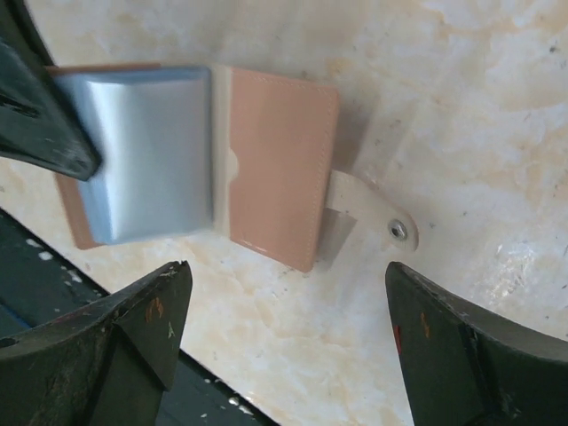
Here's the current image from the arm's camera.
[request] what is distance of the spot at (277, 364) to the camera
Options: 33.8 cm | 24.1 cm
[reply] 24.1 cm
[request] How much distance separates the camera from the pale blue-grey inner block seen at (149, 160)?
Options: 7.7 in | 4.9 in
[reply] 7.7 in
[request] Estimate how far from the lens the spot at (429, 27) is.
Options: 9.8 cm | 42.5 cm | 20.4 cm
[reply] 20.4 cm
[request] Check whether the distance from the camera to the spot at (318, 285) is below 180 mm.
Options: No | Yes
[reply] No
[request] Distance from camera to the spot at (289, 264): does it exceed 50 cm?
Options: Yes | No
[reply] No
